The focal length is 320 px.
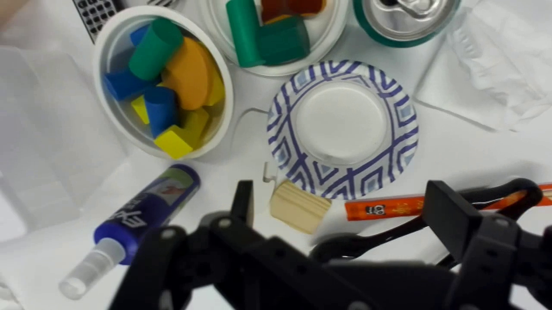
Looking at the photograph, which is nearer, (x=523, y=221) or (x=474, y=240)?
(x=474, y=240)

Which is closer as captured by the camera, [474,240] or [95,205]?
[474,240]

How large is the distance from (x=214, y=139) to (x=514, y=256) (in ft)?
0.90

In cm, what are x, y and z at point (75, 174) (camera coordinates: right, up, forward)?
(-23.7, -2.1, 37.0)

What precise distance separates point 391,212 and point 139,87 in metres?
0.31

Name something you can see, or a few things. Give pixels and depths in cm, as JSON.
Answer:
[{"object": "wooden block", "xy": [297, 207], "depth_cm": 39.9}, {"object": "small blue-patterned dish", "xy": [341, 122], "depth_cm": 34.5}, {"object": "napkin", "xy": [496, 70], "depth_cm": 29.5}, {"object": "block-filled bowl", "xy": [227, 101], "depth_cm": 30.7}, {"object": "spray bottle", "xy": [148, 211], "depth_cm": 33.5}, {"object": "can", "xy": [403, 32], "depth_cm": 19.4}]

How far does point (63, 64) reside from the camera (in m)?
0.40

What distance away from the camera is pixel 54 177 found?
336 mm

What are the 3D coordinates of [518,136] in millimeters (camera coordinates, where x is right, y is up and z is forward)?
(241, 20, 319)

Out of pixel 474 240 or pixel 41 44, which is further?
pixel 41 44

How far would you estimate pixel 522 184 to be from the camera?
0.33m

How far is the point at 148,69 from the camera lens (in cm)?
30.9

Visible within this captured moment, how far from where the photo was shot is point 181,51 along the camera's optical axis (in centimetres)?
30.6

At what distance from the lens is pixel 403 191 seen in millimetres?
367

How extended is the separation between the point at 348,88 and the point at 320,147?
0.07 metres

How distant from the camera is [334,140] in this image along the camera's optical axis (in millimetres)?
356

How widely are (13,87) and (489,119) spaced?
56.2 cm

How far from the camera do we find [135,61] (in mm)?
306
